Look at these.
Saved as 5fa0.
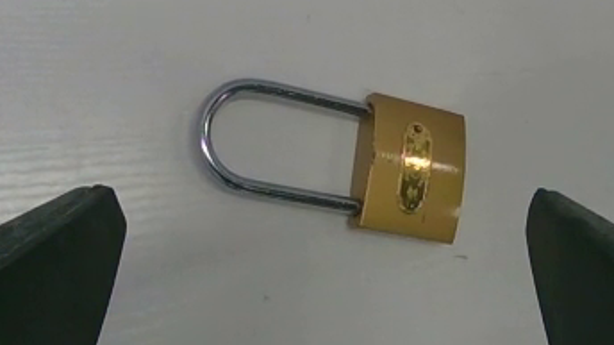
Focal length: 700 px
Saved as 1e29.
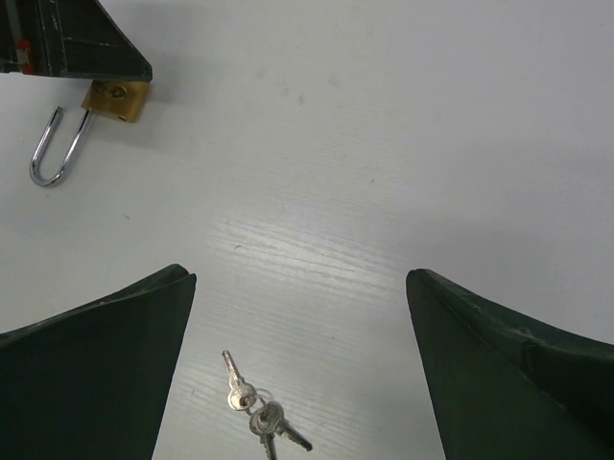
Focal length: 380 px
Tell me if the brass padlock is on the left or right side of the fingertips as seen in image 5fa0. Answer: right
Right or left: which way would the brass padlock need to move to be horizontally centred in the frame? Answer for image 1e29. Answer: right
